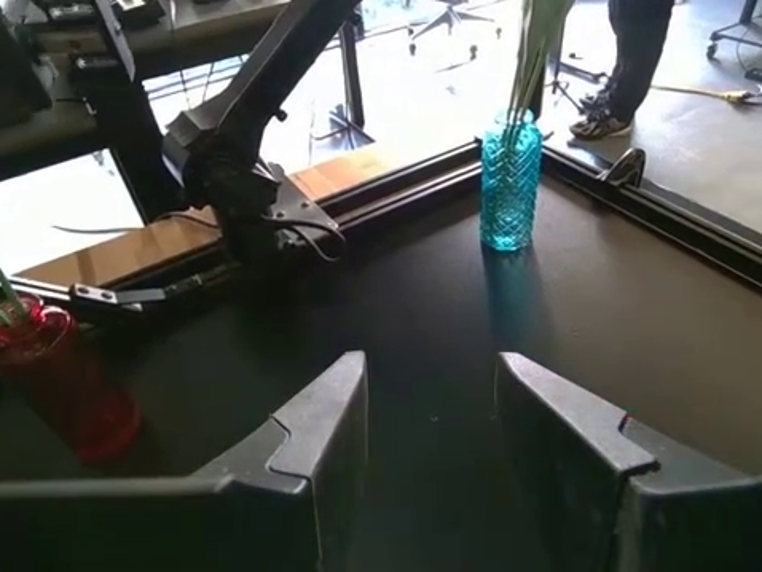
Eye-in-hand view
Q: Would lining up on the red vase seen at column 67, row 389 mean heading right?
A: No.
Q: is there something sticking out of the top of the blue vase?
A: yes, long green stems or leaves are coming out of it.
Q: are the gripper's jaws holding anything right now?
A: no, there's nothing between them.
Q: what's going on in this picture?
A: a gripper is held over a dark tabletop with a blue glass vase and a red glass vase on it, and someone's legs are visible in the background.
Q: How far is the red vase seen at column 67, row 389 beyond where the jaws currently end, along the gripper axis?
A: 19.7 centimetres.
